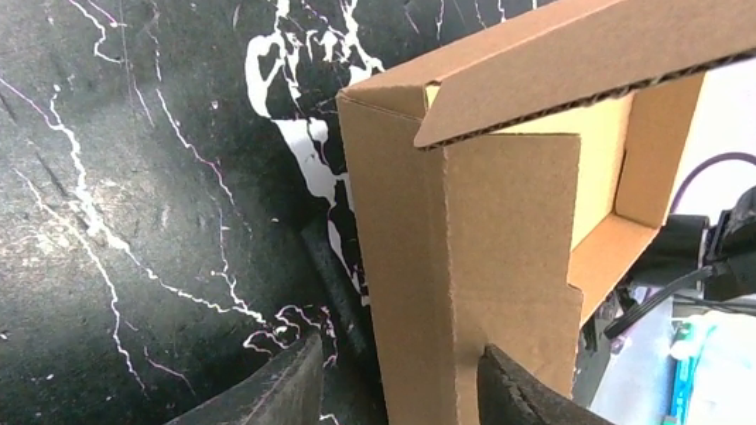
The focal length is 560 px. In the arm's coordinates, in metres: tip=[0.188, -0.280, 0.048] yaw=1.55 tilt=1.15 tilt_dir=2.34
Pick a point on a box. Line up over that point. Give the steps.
Box: at (513, 154)
Going straight down, the gripper lands at: (305, 338)
Error right in the image ~ -0.002 m
Error up in the image ~ 0.052 m
Image right, in the arm's axes = (cos(yaw), sin(yaw)) = (cos(1.55), sin(1.55)) = (0.021, 1.000)
Image up, in the arm's axes = (-sin(yaw), cos(yaw)) = (-1.000, 0.021)
Move = error right * image right + error up * image up = -0.002 * (0.021, 1.000) + 0.052 * (-1.000, 0.021) = (-0.052, -0.001) m
New position = tip + move = (0.188, -0.280) + (-0.052, -0.001) = (0.136, -0.281) m
Length of the move = sqrt((-0.052)**2 + (-0.001)**2) = 0.052 m
Lined up before moving (within 0.02 m)? 0.052 >= 0.02, so no
